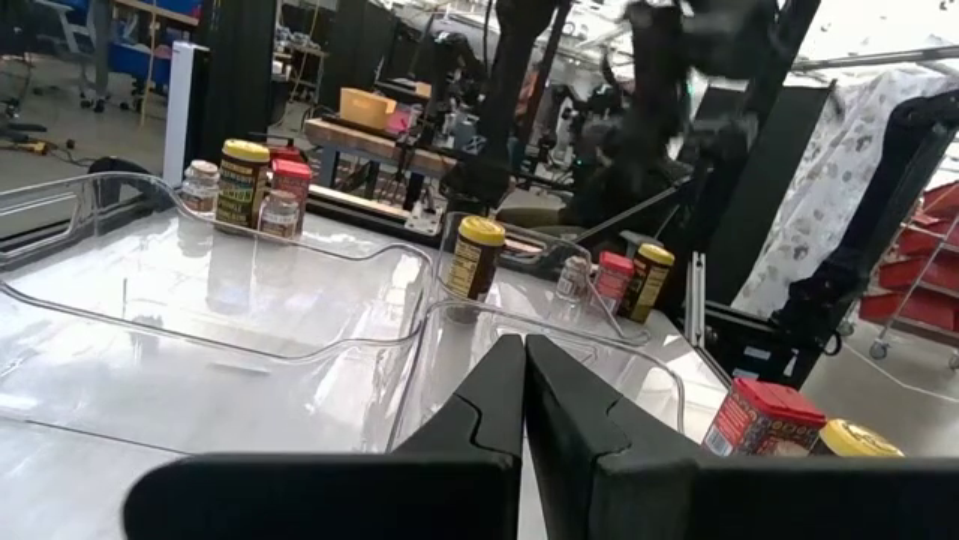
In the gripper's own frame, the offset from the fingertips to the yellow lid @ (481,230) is 1.3 cm to the left, 7.0 cm down and 37.9 cm forward.
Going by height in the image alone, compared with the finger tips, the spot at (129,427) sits lower.
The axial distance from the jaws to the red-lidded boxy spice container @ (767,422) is 21.7 cm.
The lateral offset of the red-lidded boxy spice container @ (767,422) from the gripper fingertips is 21.1 cm to the right.
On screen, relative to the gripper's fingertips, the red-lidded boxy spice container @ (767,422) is lower.
